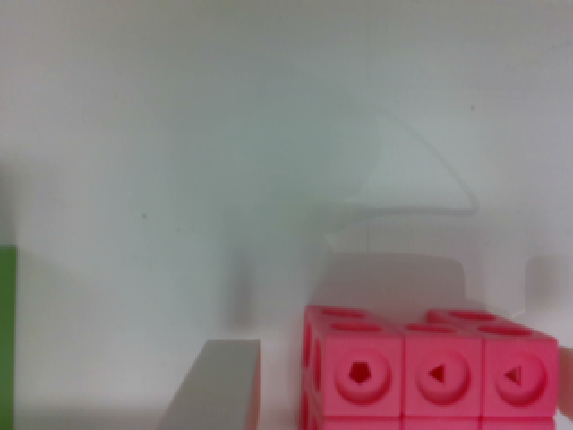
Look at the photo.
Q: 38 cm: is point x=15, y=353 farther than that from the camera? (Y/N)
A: N
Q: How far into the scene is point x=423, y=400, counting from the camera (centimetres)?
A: 13.3 cm
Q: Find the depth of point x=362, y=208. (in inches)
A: 6.8 in
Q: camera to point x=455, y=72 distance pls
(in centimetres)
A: 17.4 cm
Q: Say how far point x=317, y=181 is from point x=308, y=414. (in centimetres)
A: 6.8 cm
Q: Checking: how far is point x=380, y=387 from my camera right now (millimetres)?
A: 134 mm
